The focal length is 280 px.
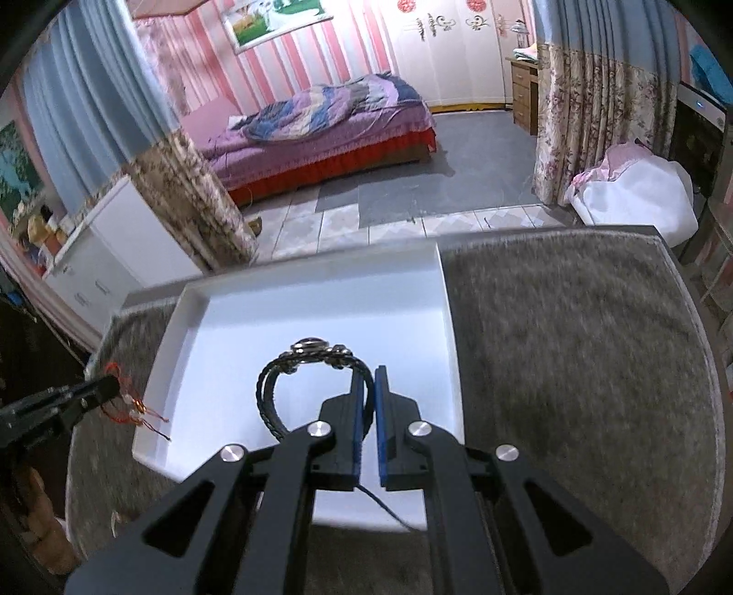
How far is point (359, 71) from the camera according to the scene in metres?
2.725

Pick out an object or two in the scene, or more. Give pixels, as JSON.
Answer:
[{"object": "black braided leather bracelet", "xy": [270, 394]}]

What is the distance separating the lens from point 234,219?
1.453 meters

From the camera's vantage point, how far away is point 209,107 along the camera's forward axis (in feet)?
8.081

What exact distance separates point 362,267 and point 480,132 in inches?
105.26

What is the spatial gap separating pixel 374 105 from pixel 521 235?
73.04 inches

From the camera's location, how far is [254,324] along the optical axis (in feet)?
1.006

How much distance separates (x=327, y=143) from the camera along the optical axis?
1.759 metres

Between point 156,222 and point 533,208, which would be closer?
point 156,222

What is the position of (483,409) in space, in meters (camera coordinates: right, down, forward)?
(0.091, 0.086, 0.199)

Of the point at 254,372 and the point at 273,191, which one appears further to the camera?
the point at 273,191

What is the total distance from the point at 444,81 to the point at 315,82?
1.654 m

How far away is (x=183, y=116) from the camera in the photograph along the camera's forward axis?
7.122 feet

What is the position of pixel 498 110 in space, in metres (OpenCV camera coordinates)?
(1.548, -2.256, 2.522)

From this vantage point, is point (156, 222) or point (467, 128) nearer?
point (156, 222)

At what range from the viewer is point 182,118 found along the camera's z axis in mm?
2026

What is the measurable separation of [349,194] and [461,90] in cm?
216.2

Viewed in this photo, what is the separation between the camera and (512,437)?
0.585 ft
